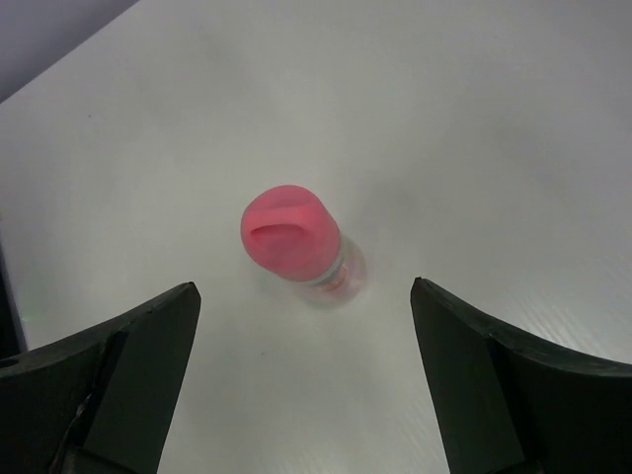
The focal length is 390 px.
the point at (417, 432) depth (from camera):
242 mm.
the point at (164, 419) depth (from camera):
116 mm.
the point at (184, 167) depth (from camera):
352 mm.
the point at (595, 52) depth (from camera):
281 mm.
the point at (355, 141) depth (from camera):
313 mm.
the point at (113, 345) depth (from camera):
88 mm.
